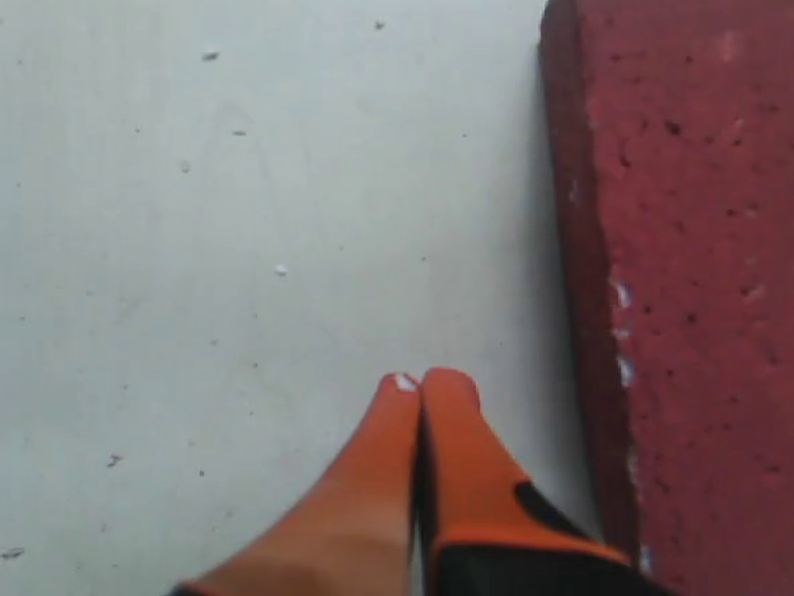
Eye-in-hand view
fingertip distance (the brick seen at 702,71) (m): 0.08
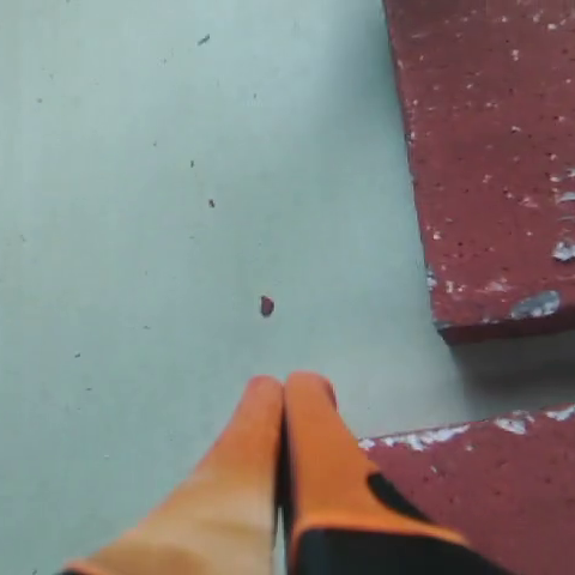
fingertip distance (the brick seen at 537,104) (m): 0.15
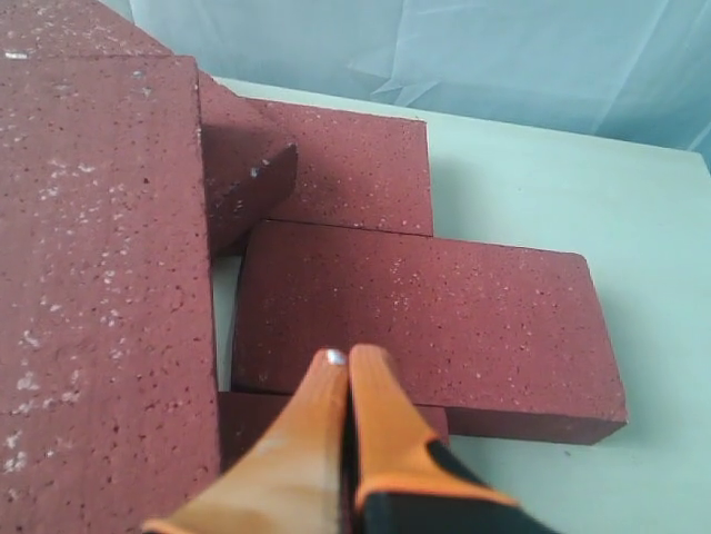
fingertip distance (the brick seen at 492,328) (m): 0.25
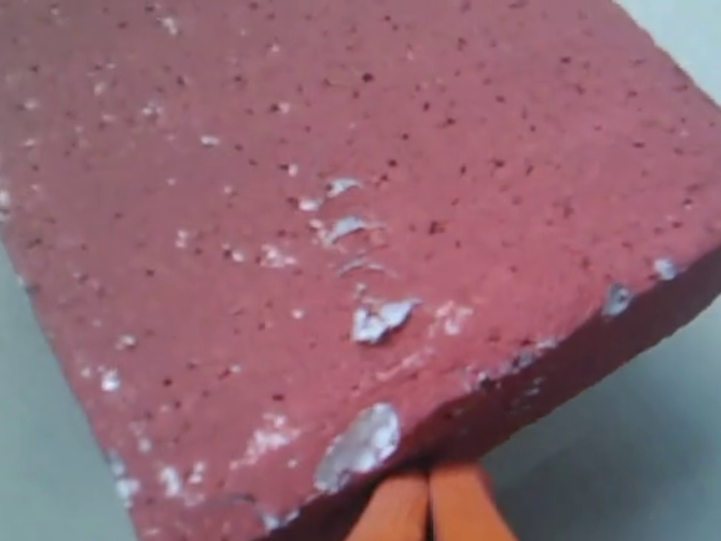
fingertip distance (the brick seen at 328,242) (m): 0.05
